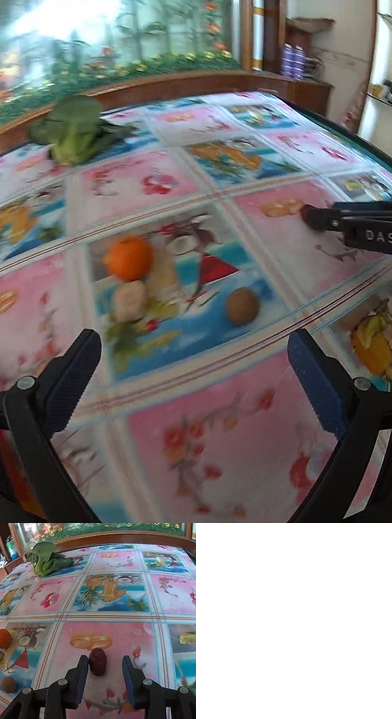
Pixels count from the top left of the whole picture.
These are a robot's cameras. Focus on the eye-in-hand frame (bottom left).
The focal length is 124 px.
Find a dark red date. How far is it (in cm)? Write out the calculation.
Location: (98, 663)
Endpoints: (97, 647), (99, 676)
Apparent size = sqrt((99 - 97)^2 + (676 - 647)^2) = 29 px
Physical size ≈ 3.0 cm
Depth = focal length * physical size / apparent size = 124 * 3.0 / 29 = 12.8 cm
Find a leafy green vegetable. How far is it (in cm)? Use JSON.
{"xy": [46, 557], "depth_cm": 27.0}
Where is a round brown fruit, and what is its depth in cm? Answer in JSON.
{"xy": [8, 684], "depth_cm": 10.9}
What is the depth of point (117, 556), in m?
0.320
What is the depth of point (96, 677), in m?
0.122
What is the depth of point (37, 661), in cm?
14.0
